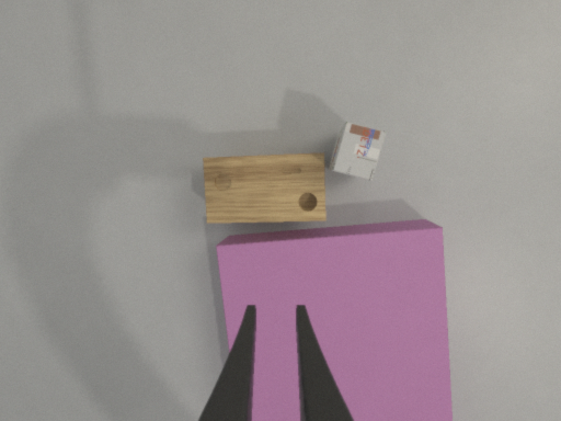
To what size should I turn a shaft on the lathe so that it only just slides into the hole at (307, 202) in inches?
0.6 inches.

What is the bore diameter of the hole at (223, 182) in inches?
0.6 inches.

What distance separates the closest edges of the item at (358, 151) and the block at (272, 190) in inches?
0.2 inches.

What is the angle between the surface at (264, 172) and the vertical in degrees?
90°.

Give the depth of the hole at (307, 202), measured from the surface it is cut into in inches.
0.5 inches.

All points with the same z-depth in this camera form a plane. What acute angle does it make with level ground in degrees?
9°.

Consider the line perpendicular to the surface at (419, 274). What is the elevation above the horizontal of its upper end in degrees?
90°.

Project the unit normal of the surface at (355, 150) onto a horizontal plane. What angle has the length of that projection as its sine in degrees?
0°.

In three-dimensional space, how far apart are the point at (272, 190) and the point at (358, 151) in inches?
3.2 inches.

